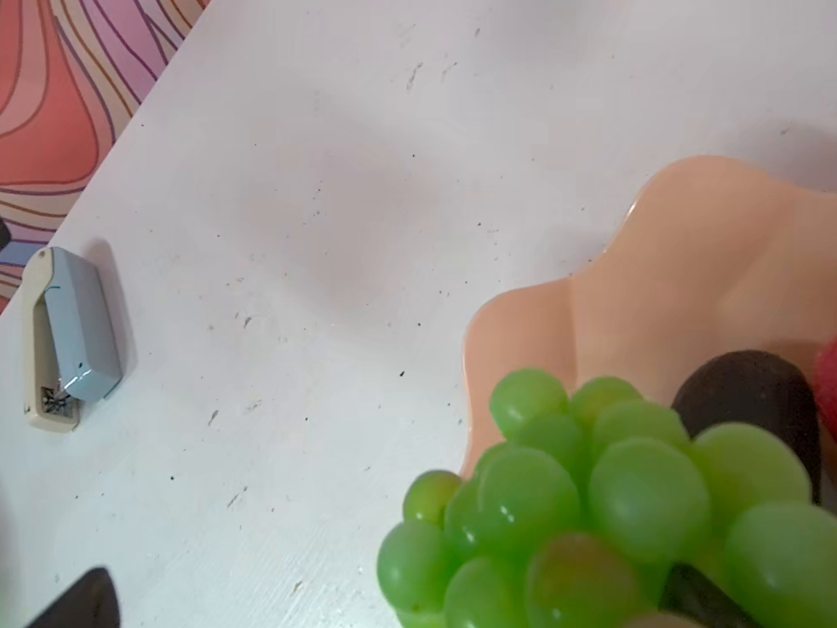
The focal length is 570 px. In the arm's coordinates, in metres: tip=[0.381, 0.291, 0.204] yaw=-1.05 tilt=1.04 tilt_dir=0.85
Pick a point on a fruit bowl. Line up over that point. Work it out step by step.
Fruit bowl: at (738, 261)
Where the gripper would land: (594, 592)
Gap right in the picture ~ 0.082 m
Gap up in the picture ~ 0.106 m
Picture right, in the arm's axes = (cos(yaw), sin(yaw)) = (cos(-1.05), sin(-1.05)) = (0.498, -0.867)
Picture up, in the arm's axes = (-sin(yaw), cos(yaw)) = (0.867, 0.498)
Move = gap right * picture right + gap up * picture up = 0.082 * (0.498, -0.867) + 0.106 * (0.867, 0.498) = (0.133, -0.018) m
Target = tip + move = (0.381, 0.291) + (0.133, -0.018) = (0.514, 0.273) m
Distance to move = sqrt(0.133**2 + (-0.018)**2) = 0.134 m
Lined up before moving (within 0.02 m)? 0.134 >= 0.02, so no
